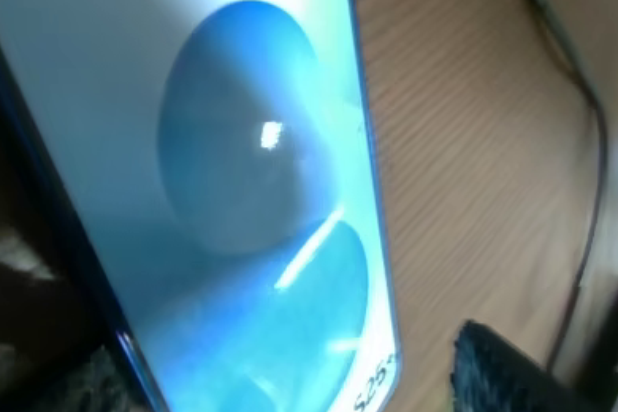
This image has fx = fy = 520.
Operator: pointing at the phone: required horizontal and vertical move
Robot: 1.5 cm to the left, 3.4 cm up
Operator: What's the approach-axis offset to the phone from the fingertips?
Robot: approx. 1.1 cm
